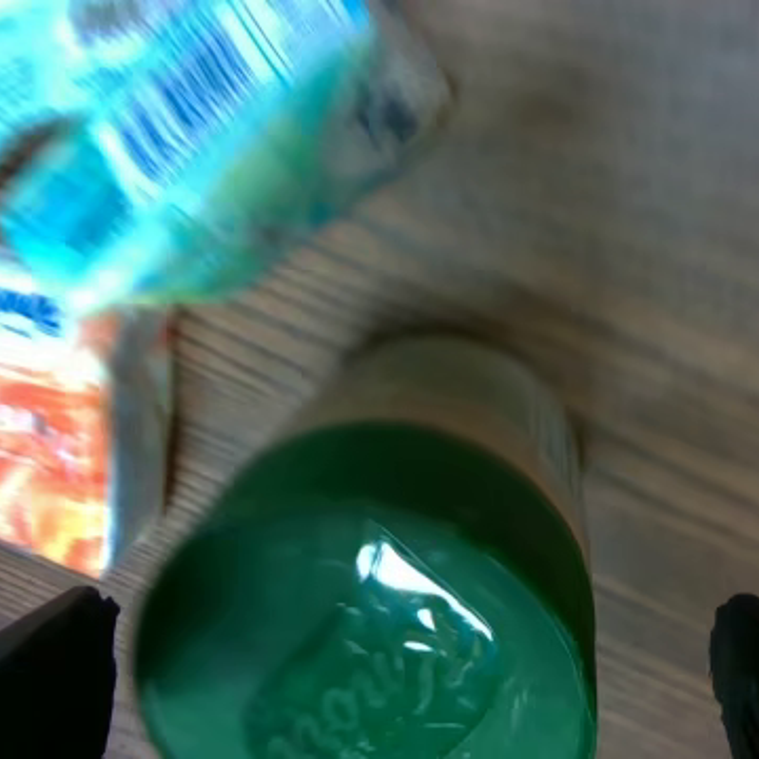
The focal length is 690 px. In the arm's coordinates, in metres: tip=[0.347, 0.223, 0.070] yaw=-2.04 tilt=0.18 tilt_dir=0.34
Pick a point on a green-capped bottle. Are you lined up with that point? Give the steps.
Green-capped bottle: pixel (367, 618)
Where the gripper would land: (428, 627)
Offset right in the image: about -0.006 m
Offset up in the image: about 0.008 m
Image right, in the arm's axes = (cos(yaw), sin(yaw)) = (cos(-2.04), sin(-2.04)) = (-0.452, -0.892)
Image up, in the arm's axes = (-sin(yaw), cos(yaw)) = (0.892, -0.452)
Move = offset right * image right + offset up * image up = -0.006 * (-0.452, -0.892) + 0.008 * (0.892, -0.452) = (0.010, 0.002) m
Target = tip + move = (0.347, 0.223) + (0.010, 0.002) = (0.357, 0.225) m
Length of the move = sqrt(0.010^2 + 0.002^2) = 0.010 m
Lined up (within 0.02 m)? 0.010 < 0.02, so yes
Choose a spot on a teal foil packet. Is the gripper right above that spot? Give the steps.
Teal foil packet: pixel (283, 95)
Where the gripper would land: (428, 627)
Offset right in the image: about -0.025 m
Offset up in the image: about 0.071 m
Image right, in the arm's axes = (cos(yaw), sin(yaw)) = (cos(-2.04), sin(-2.04)) = (-0.452, -0.892)
Image up, in the arm's axes = (-sin(yaw), cos(yaw)) = (0.892, -0.452)
Move = offset right * image right + offset up * image up = -0.025 * (-0.452, -0.892) + 0.071 * (0.892, -0.452) = (0.075, -0.010) m
Target = tip + move = (0.347, 0.223) + (0.075, -0.010) = (0.422, 0.213) m
Length of the move = sqrt(0.075^2 + (-0.010)^2) = 0.076 m
Lined up (within 0.02 m)? 0.076 >= 0.02, so no
